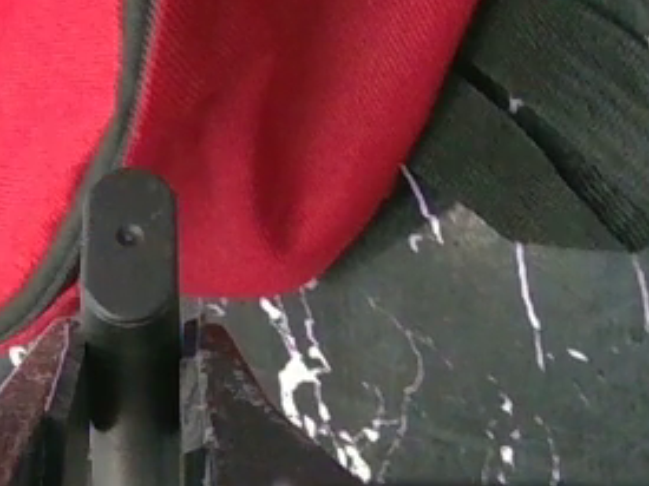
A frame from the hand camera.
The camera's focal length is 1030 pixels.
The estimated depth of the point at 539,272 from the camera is 25 cm.
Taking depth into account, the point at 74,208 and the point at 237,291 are 8 cm apart.
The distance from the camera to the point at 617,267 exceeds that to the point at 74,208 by 4 cm.
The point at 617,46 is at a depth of 22 cm.
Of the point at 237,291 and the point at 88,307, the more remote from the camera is the point at 237,291.
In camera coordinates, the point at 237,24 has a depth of 18 cm.
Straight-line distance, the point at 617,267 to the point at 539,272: 2 cm.
